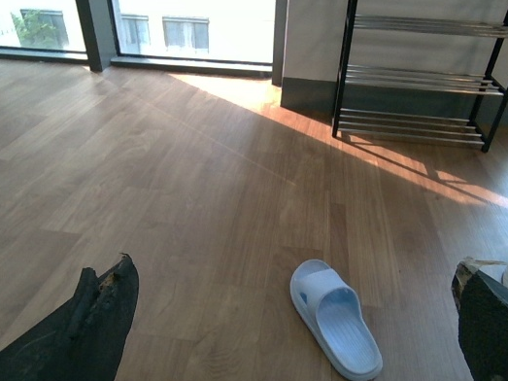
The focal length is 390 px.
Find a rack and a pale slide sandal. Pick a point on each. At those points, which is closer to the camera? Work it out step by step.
Rack: at (349, 121), depth ≈ 136.3 cm
Pale slide sandal: at (325, 301), depth ≈ 66.6 cm
Depths: 66.6 < 136.3
Answer: pale slide sandal
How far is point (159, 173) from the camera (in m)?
1.064
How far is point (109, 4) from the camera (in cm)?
178.2
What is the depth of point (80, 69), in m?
1.815
